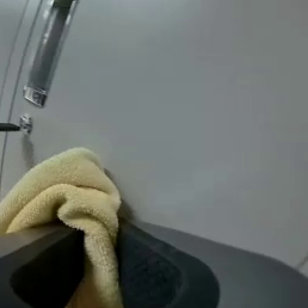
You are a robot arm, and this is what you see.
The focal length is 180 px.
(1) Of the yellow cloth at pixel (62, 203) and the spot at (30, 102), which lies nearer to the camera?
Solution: The yellow cloth at pixel (62, 203)
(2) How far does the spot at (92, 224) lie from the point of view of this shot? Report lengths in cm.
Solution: 9.1 cm
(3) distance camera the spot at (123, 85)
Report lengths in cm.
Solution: 10.1 cm
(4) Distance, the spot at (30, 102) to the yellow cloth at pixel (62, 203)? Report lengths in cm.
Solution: 10.8 cm
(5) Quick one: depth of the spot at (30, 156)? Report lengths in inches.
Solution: 5.5 in
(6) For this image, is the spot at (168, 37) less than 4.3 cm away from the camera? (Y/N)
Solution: N
